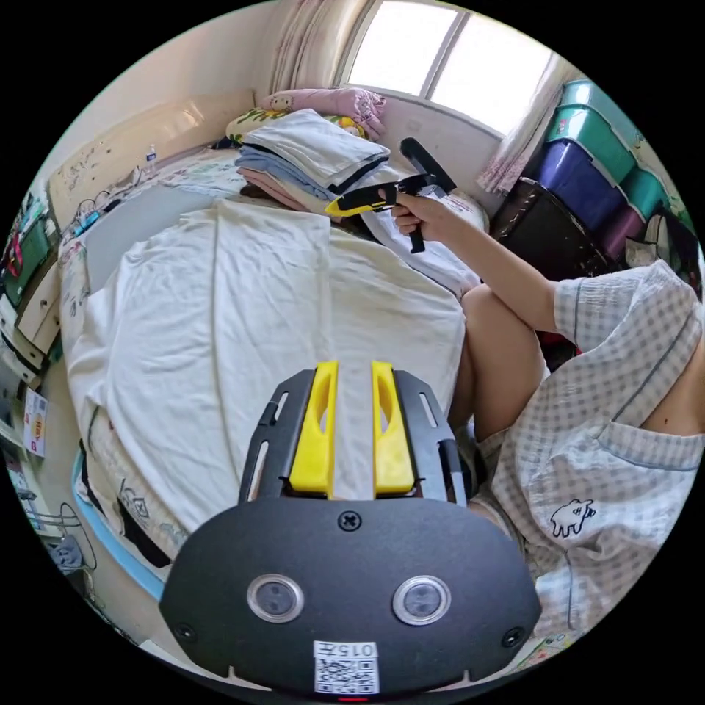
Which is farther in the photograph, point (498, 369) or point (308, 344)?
point (498, 369)

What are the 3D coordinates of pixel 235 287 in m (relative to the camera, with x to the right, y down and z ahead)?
(-0.246, -0.145, 0.369)

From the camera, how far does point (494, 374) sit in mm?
448

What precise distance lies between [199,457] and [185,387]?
0.383ft

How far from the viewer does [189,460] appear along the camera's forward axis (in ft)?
0.73

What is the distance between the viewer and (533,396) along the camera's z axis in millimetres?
377

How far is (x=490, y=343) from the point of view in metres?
0.45

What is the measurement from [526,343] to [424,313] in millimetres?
269

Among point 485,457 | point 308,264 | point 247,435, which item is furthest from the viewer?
point 485,457

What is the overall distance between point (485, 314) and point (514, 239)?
3.389ft

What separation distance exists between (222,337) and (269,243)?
0.921 feet

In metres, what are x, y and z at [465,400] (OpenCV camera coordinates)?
(0.338, 0.129, 0.562)

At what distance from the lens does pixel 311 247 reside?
45.7cm

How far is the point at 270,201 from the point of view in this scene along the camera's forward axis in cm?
58.1

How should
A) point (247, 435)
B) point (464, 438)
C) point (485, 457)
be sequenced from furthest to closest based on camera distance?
point (464, 438) > point (485, 457) > point (247, 435)

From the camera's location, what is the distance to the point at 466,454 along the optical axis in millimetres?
599

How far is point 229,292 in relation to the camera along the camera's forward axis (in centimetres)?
36.1

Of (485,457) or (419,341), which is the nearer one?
(419,341)

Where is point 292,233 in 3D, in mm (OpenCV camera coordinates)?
(-163, -329, 471)

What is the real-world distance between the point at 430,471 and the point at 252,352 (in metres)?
0.33

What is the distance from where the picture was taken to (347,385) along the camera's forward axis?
32.8 centimetres

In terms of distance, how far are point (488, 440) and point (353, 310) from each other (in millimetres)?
521

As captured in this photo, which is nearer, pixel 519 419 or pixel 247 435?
pixel 247 435
